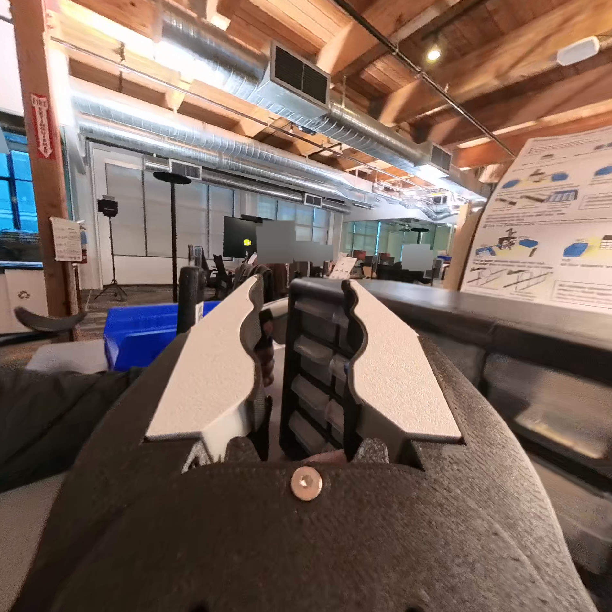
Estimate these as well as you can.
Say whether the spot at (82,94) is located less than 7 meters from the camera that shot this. yes
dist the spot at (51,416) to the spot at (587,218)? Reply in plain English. About 0.77 meters, straight-line.
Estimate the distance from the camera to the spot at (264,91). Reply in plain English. Roughly 2.43 meters from the viewpoint.
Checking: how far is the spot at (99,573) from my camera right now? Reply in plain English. Its depth is about 0.04 meters.
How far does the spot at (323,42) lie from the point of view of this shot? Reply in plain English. About 2.90 meters.
